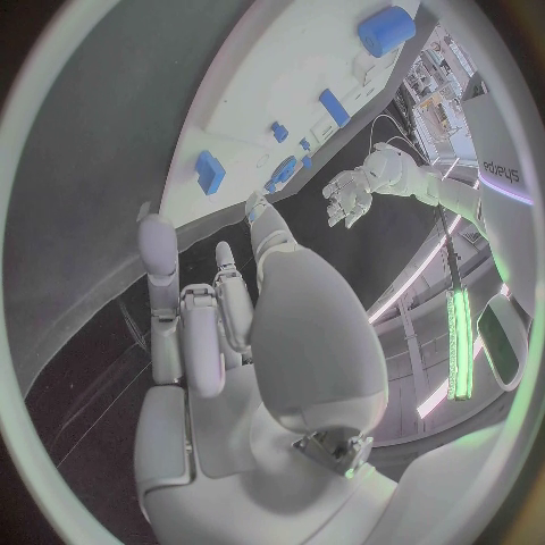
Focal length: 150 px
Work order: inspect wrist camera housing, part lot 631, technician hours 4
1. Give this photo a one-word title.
Robotics
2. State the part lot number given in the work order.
The part lot number is 631.
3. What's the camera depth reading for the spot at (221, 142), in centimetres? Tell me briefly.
Maybe 11.3 centimeters.
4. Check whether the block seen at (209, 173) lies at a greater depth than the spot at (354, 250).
no
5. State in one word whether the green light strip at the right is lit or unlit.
Lit
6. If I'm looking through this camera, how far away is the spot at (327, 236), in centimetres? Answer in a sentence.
The spot at (327, 236) sits about 109.0 centimeters away.
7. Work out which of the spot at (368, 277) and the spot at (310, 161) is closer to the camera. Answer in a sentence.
The nearer one is the spot at (310, 161).
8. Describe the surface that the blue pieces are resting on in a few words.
A smooth white tabletop
